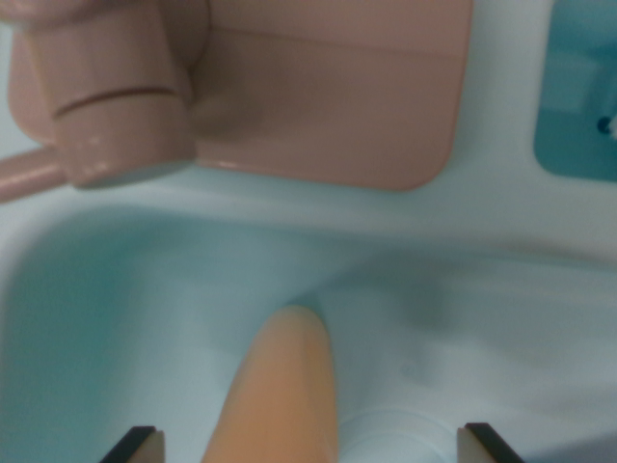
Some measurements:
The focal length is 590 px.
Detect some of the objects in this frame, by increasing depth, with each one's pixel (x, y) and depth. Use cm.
- brown toy faucet: [111, 80], 7.4 cm
- light blue toy sink: [486, 290], 18.3 cm

